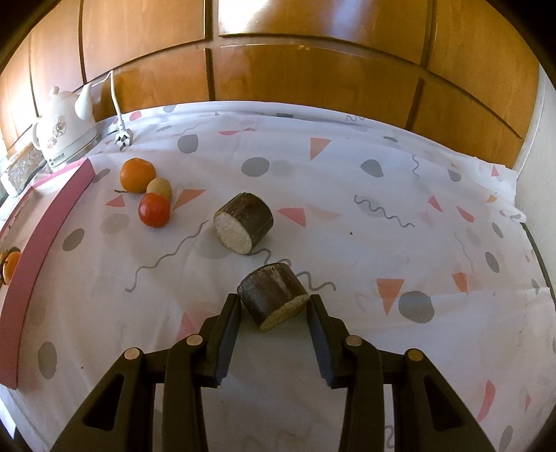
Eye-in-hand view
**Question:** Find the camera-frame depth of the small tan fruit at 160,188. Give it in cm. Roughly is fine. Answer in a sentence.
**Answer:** The distance between the lens and the small tan fruit at 160,188 is 17 centimeters.

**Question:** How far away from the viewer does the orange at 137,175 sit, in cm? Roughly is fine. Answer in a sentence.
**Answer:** The distance from the camera to the orange at 137,175 is 17 centimeters.

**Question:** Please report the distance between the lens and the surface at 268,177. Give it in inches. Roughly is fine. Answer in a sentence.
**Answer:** The camera sees the surface at 268,177 at a depth of 8 inches.

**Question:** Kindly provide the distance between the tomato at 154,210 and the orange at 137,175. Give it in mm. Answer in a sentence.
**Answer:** From the tomato at 154,210 to the orange at 137,175 it is 61 millimeters.

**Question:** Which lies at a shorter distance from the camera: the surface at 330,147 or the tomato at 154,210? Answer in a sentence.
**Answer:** Of the surface at 330,147 and the tomato at 154,210, the shallower in depth is the tomato at 154,210.

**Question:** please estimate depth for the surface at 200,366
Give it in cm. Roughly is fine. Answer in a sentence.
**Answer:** The depth of the surface at 200,366 is 7 centimeters.

